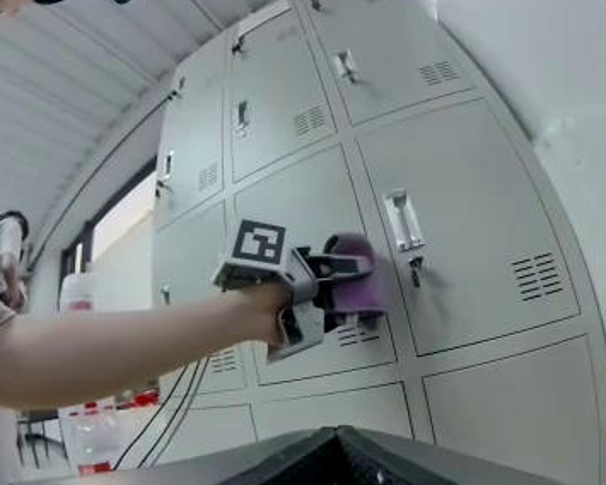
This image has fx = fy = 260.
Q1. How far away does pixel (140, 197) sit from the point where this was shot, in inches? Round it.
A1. Roughly 96 in

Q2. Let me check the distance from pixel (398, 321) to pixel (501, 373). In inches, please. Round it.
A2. Roughly 7 in

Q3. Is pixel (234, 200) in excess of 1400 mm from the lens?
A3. No

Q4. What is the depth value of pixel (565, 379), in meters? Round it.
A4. Roughly 0.21 m

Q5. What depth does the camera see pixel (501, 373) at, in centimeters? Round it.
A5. Roughly 26 cm

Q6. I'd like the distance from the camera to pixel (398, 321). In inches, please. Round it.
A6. Roughly 14 in

